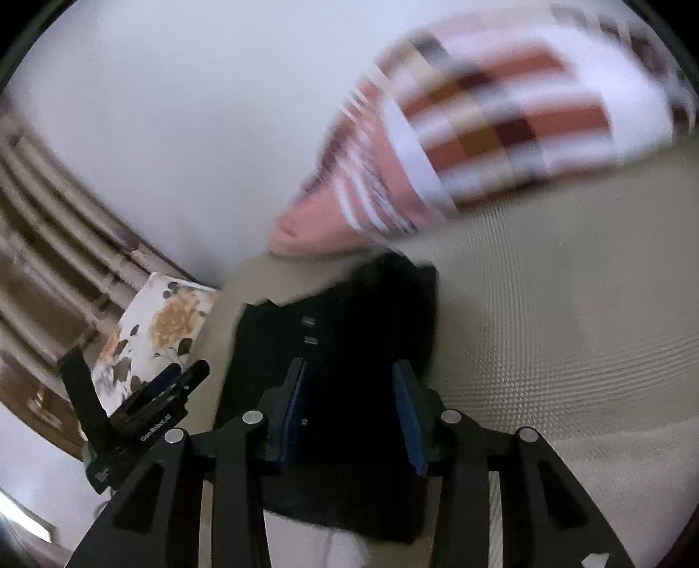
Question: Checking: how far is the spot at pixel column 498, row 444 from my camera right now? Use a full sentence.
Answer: In camera coordinates, the spot at pixel column 498, row 444 has a depth of 0.064 metres.

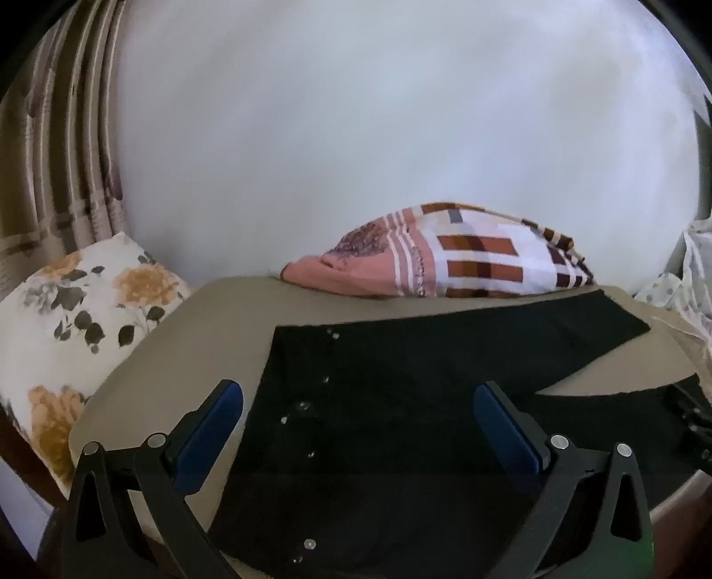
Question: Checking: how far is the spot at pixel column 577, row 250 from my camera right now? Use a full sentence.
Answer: In camera coordinates, the spot at pixel column 577, row 250 has a depth of 0.622 metres.

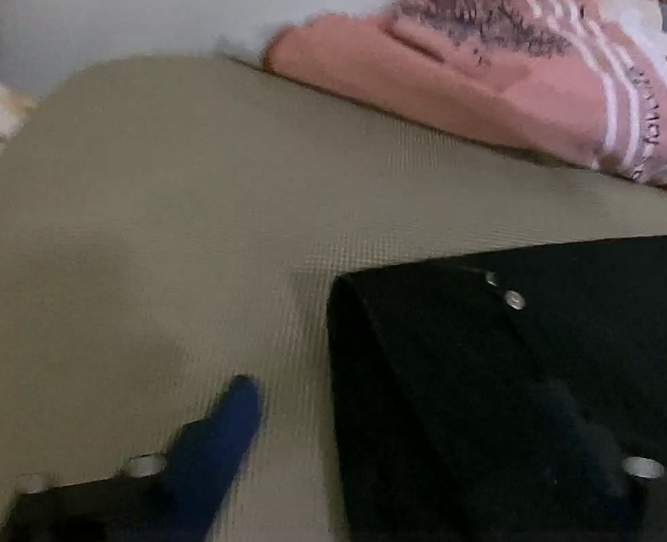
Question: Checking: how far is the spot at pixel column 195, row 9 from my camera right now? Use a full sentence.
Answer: In camera coordinates, the spot at pixel column 195, row 9 has a depth of 0.411 metres.

